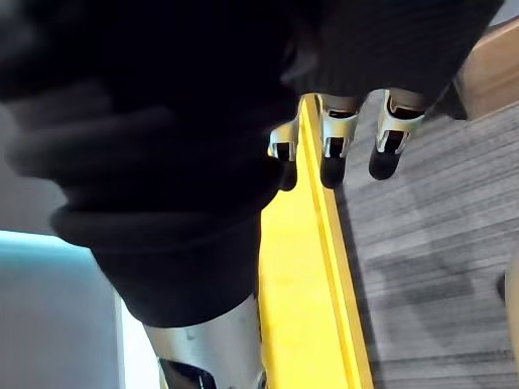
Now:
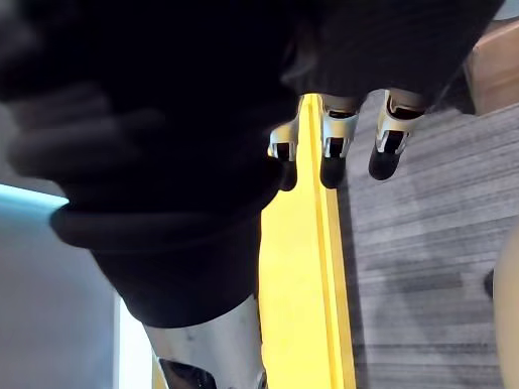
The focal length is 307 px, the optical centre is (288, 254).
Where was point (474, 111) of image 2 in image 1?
[466, 117]
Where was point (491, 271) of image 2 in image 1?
[502, 278]
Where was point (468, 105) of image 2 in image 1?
[459, 111]
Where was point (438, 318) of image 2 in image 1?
[453, 328]
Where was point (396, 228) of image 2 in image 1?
[399, 238]
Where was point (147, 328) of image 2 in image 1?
on the gripper
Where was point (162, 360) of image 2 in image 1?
on the gripper
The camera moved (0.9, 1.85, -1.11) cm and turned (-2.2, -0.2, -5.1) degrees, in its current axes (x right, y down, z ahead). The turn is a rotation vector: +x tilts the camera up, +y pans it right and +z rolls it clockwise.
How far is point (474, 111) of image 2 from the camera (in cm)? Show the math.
In image 1: (466, 117)
Lens distortion: small
Corrected for the turn = (466, 117) rotated by (2.2, 0.2, 5.1) degrees = (483, 119)
Shift in x = 483 - 474 = 9 px, too small to triangulate
Estimated depth ≈ 59.1 cm
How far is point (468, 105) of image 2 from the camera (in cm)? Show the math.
In image 1: (459, 111)
Lens distortion: small
Corrected for the turn = (459, 111) rotated by (2.2, 0.2, 5.1) degrees = (476, 112)
Shift in x = 476 - 468 = 8 px, too small to triangulate
Estimated depth ≈ 60.1 cm
